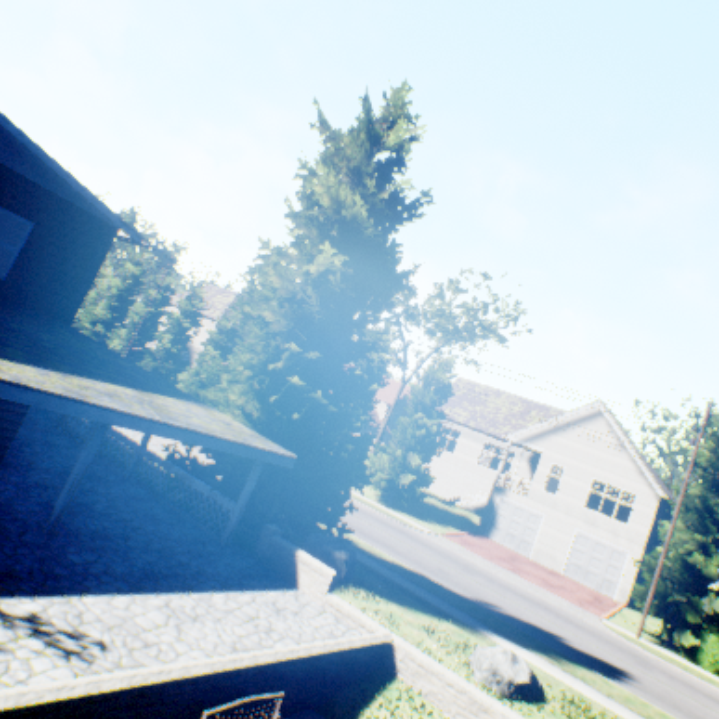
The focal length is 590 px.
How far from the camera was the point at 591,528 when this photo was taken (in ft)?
123

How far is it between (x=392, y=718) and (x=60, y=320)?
12774 mm

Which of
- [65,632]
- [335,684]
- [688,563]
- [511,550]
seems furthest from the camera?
[511,550]

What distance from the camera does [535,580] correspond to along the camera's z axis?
3379cm

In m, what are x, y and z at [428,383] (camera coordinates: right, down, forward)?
(4.82, 1.57, 40.73)

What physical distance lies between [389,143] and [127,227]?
322 inches

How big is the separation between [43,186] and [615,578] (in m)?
36.1

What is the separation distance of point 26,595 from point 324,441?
1151 cm

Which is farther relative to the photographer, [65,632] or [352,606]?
[352,606]

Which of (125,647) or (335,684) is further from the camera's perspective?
(335,684)

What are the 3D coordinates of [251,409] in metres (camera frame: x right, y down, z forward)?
(-3.40, 1.56, 19.51)

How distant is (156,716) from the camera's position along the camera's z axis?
29.7ft

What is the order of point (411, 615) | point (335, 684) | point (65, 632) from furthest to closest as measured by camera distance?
point (411, 615) > point (335, 684) > point (65, 632)

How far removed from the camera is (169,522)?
1737 cm

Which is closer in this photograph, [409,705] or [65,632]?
[65,632]

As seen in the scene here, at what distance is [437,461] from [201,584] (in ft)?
124

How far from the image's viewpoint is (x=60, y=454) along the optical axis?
20.0 meters

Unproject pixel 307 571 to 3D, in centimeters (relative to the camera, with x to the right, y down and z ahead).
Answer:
(-131, 552, 1613)

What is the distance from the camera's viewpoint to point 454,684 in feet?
43.7

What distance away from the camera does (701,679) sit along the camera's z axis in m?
25.1

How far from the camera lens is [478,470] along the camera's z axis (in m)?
47.8

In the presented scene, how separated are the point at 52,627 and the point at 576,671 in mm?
15450

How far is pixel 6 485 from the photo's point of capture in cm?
1510
